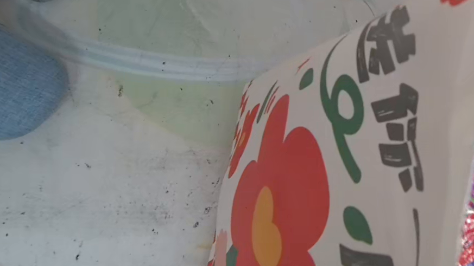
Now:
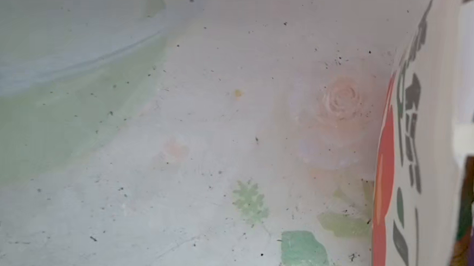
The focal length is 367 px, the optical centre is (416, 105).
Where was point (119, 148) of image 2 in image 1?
hidden
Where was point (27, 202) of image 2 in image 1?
hidden
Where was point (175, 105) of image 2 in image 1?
hidden
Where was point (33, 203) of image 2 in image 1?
hidden
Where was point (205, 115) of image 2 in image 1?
hidden
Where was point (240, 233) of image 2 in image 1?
hidden
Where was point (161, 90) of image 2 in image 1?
hidden
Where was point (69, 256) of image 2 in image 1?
hidden
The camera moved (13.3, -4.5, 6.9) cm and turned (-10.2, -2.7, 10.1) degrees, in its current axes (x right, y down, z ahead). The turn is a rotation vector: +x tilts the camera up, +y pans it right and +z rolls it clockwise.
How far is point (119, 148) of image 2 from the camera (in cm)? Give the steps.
Match in image 1: hidden, so can't triangulate
Depth by eye ≈ 26.5 cm
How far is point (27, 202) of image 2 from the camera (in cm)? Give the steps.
Match in image 1: hidden, so can't triangulate
Depth by eye ≈ 24.2 cm
